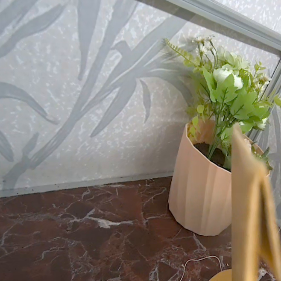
What's the camera's distance to the surface at (86, 106)? (Unit: centimetres) Number only.

62.1

From the camera, how far is the surface at (79, 6)? (Unit: centimetres) Number only.

52.7

What's the z-distance of the surface at (261, 2) from the camera? (Unit: centimetres) Number only.

64.9

Range to the surface at (43, 26)? (Unit: centimetres) Number only.

52.5

From the camera, how far is the surface at (146, 185)? (Unit: centimetres) Number only.

71.7

What's the range from the camera to the surface at (225, 231)? (Unit: centimetres) Number only.

64.9

Tell me how far it is between the surface at (86, 106) and the surface at (146, 185). (Unit: centimetres) Number only.

21.2

Is the surface at (7, 86) at less than 30 cm from the camera? Write 1 for yes and 0 for no.

0

